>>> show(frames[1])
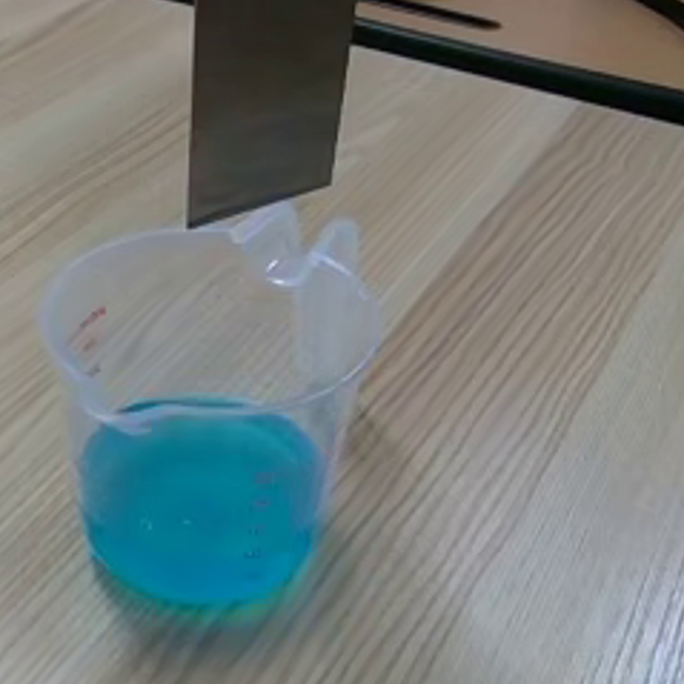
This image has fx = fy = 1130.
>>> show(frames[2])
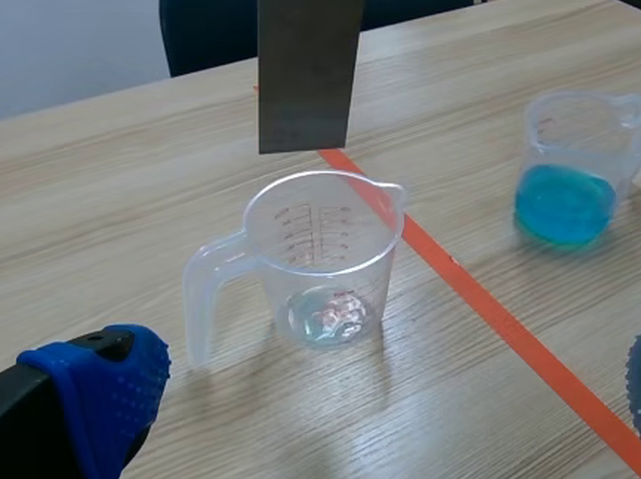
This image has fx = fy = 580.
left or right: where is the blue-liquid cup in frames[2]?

right

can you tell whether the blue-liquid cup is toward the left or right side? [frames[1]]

left

